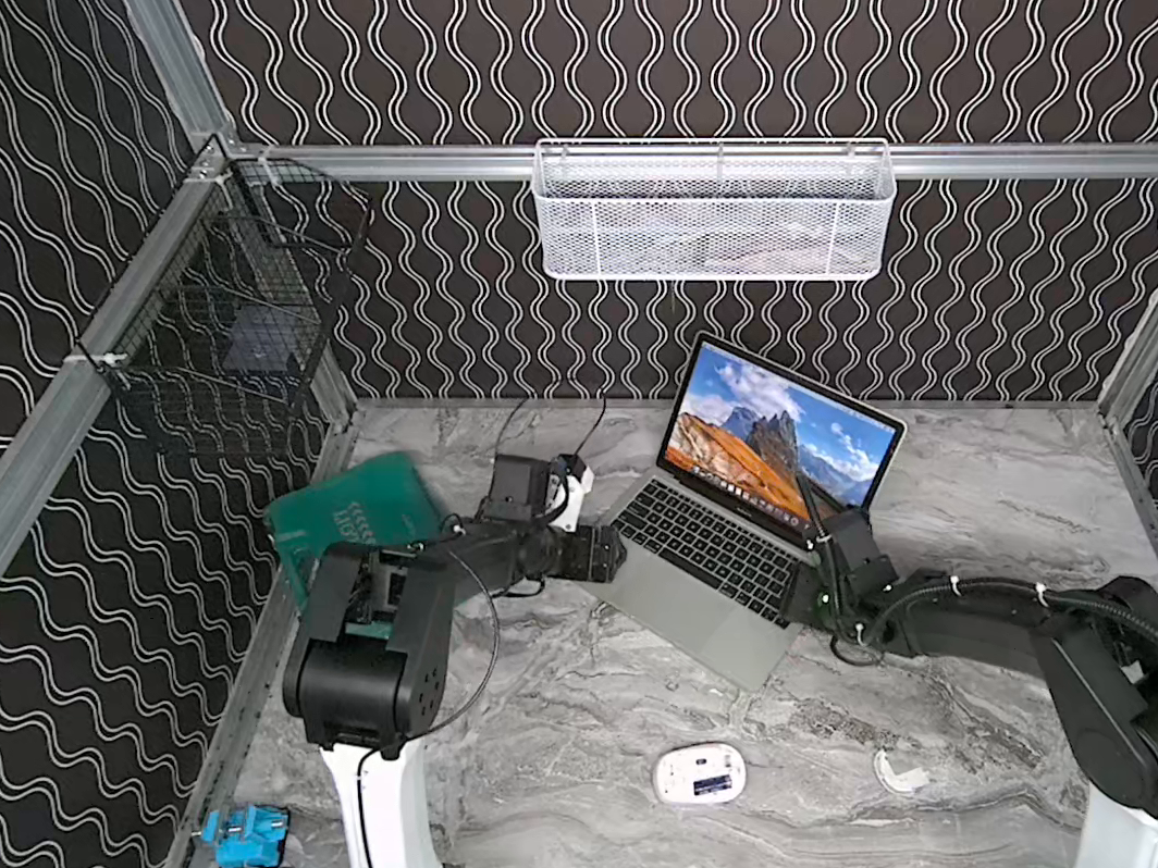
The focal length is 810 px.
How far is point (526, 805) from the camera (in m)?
0.861
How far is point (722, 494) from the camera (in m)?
1.100
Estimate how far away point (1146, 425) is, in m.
1.202
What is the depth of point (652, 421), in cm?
120.4
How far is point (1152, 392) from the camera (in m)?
1.193
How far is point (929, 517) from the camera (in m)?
1.106
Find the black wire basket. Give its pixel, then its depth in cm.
(235, 313), 99.0 cm
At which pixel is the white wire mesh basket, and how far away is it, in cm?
(686, 209), 104.2 cm
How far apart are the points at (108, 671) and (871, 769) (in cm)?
76.8
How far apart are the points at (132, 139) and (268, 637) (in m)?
0.583
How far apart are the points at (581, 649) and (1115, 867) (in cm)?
58.8
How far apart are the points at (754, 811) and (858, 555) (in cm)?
30.0
